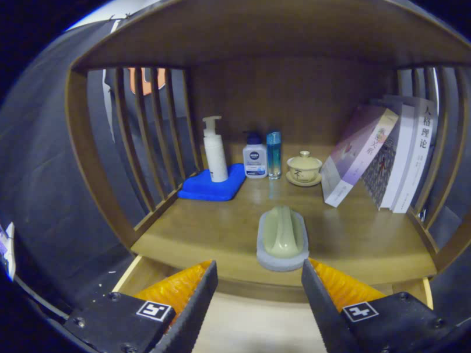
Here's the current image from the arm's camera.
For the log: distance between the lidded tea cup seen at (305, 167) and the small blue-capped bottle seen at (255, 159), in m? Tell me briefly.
roughly 0.129 m
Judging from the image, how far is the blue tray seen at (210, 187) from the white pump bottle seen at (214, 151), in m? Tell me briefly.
Looks like 0.099 m.
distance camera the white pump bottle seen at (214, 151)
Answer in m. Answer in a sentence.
It's 0.427 m away.
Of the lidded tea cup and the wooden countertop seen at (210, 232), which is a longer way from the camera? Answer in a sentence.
The lidded tea cup is deeper.
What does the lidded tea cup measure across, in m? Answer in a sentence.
It's about 0.075 m across.
